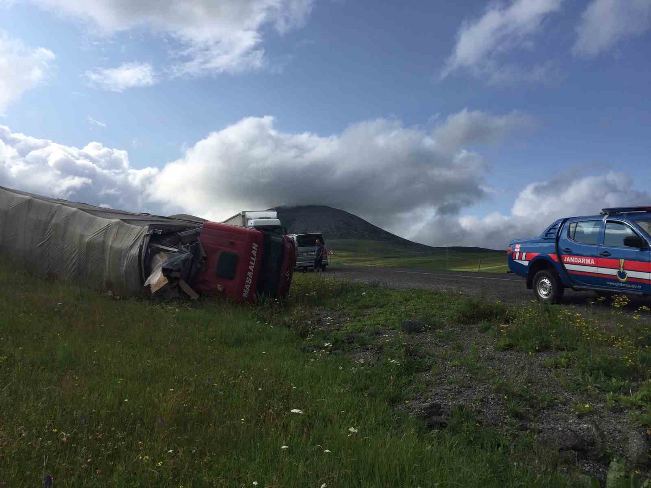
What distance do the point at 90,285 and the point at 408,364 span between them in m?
9.82

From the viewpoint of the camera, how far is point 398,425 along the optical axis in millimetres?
4594

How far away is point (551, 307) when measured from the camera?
29.5ft

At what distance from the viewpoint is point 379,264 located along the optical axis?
5675 centimetres

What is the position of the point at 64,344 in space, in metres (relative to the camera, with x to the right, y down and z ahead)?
(-3.62, 1.40, 6.30)

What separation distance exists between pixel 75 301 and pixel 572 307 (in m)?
11.1

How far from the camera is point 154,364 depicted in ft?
18.9

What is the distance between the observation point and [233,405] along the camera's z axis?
14.9ft

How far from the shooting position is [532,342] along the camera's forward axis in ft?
23.0

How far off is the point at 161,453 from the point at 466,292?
11.2 m

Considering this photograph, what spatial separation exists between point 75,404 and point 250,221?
22390mm

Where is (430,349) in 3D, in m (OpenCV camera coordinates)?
(1.70, 1.72, 7.38)

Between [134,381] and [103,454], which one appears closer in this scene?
[103,454]

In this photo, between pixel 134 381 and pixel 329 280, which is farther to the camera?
pixel 329 280

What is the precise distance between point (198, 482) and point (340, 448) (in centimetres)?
115

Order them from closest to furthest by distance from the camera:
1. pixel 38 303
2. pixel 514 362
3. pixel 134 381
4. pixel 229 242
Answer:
pixel 134 381
pixel 514 362
pixel 38 303
pixel 229 242

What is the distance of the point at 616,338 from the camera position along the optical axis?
6.98 m

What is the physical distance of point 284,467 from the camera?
3.33 metres

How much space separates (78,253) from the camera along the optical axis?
516 inches

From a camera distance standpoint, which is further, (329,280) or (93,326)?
(329,280)

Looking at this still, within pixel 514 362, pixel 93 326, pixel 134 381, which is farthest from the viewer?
pixel 93 326

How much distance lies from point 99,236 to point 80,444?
34.3 feet

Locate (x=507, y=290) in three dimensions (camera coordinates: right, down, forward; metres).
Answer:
(5.92, 1.50, 14.80)
